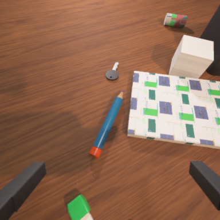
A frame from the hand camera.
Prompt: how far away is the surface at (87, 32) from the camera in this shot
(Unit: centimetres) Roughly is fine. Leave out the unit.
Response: 31

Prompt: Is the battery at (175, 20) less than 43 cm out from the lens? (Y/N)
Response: Y

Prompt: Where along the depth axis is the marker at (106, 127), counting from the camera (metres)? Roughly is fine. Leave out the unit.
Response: 0.18

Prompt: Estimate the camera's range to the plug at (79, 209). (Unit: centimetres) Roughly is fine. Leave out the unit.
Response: 14

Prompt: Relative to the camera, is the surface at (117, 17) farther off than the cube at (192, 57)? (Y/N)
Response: Y

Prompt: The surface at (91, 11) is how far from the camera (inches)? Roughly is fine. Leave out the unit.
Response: 14

